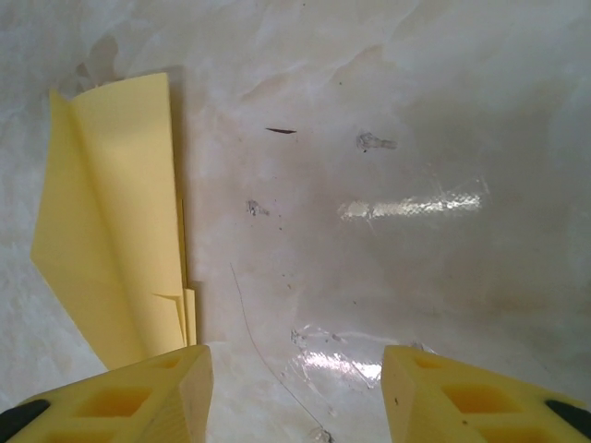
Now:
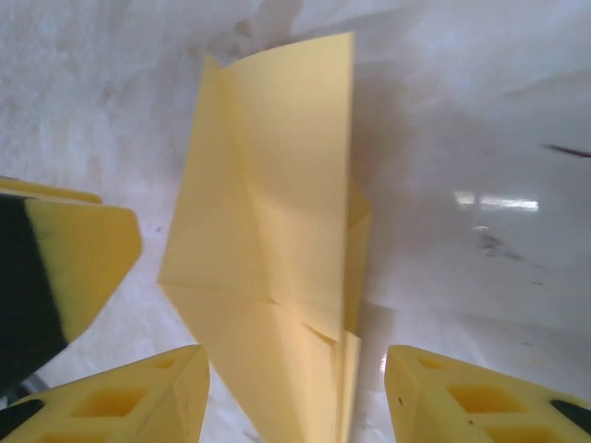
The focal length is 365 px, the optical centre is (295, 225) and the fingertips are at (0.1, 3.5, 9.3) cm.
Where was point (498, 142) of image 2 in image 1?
[243, 131]
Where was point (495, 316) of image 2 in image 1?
[263, 259]
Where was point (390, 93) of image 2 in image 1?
[179, 107]
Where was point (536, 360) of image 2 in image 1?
[290, 286]
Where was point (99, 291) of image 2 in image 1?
out of view
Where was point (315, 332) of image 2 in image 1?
[162, 296]
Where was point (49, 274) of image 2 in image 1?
out of view
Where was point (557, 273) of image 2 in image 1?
[289, 218]
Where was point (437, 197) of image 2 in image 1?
[217, 180]
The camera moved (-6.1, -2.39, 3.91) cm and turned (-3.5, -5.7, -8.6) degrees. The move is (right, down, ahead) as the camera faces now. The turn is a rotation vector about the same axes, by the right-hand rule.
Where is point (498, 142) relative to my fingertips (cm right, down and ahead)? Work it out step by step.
Same point in image 1: (243, 131)
Lens distortion: small
Corrected for the turn = (243, 131) rotated by (3.5, 5.7, 8.6) degrees = (295, 104)
Shift in x = 295 − 498 = -203 px
Pixels from centre = 295 − 295 = 0 px
Depth = (focal length × move right − pixels from centre × move ahead) ÷ shift = (365 × (-6.1) − 0 × 3.91) ÷ (-203) = (-2226.5 − 0) ÷ (-203) = -2226.5 ÷ (-203) = 11.0 cm
Right of the camera = (x − centre x) × depth ÷ focal length = (498 − 295) × 11.0 ÷ 365 = 6.1 cm
Down from the camera = (y − centre y) × depth ÷ focal length = (142 − 225) × 11.0 ÷ 365 = -2.5 cm
Offset = (right, down, depth) − fingertips = (6.1, -2.5, 11.0) − (0.1, 3.5, 9.3) = (6.0, -6.0, 1.7) cm
Would closing now pinch that exact spot? no
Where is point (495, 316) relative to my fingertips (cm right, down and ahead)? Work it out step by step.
Same point in image 1: (263, 259)
Lens distortion: small
Corrected for the turn = (263, 259) rotated by (3.5, 5.7, 8.6) degrees = (296, 234)
Shift in x = 296 − 495 = -199 px
Pixels from centre = 296 − 295 = 1 px
Depth = (focal length × move right − pixels from centre × move ahead) ÷ shift = (365 × (-6.1) − 1 × 3.91) ÷ (-199) = (-2226.5 − 3.91) ÷ (-199) = -2230.41 ÷ (-199) = 11.2 cm
Right of the camera = (x − centre x) × depth ÷ focal length = (495 − 295) × 11.2 ÷ 365 = 6.1 cm
Down from the camera = (y − centre y) × depth ÷ focal length = (316 − 225) × 11.2 ÷ 365 = 2.8 cm
Offset = (right, down, depth) − fingertips = (6.1, 2.8, 11.2) − (0.1, 3.5, 9.3) = (6.0, -0.7, 1.9) cm
Would closing now pinch that exact spot? no
